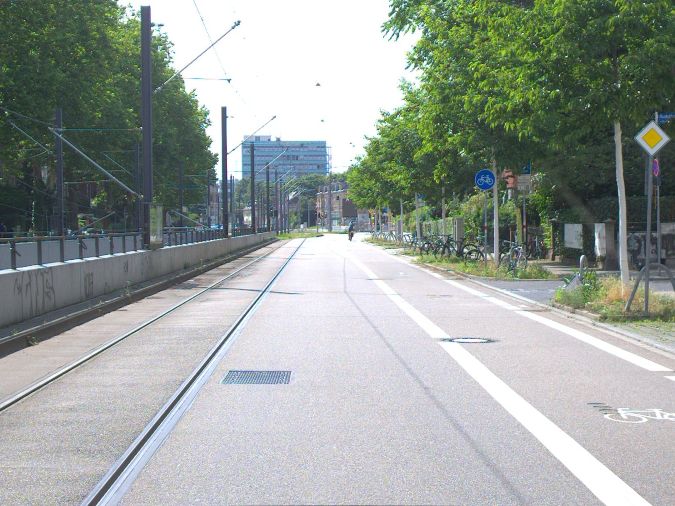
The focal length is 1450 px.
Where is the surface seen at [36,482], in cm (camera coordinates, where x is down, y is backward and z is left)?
(134, -852, 178)

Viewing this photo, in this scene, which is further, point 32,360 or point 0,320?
point 0,320

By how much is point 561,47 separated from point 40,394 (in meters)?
13.0

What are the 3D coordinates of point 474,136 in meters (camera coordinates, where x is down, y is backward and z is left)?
(-3.29, -41.01, -3.89)

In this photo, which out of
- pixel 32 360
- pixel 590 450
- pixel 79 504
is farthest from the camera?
pixel 32 360

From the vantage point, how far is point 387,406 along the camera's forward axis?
12158 millimetres

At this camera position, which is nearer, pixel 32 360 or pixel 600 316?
pixel 32 360

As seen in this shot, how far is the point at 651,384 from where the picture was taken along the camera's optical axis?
14125mm

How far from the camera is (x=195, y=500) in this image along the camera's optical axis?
7971mm

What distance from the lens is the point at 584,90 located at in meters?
24.3

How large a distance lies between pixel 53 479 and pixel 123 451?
115 centimetres

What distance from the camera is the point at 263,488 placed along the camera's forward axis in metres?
8.36

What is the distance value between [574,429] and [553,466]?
1.68 metres

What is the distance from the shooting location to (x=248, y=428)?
10.7m

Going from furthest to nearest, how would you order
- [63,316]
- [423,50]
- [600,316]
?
1. [423,50]
2. [600,316]
3. [63,316]

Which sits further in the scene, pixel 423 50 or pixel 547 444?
pixel 423 50

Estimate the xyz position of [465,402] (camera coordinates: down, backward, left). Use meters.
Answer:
(1.29, -12.55, -1.12)

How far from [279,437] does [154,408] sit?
1885 millimetres

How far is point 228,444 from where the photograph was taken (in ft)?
32.7

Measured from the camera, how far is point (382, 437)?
10.4 meters

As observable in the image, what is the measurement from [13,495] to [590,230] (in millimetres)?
40686

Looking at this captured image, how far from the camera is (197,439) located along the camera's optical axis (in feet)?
33.9

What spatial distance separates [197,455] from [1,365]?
6.72 metres
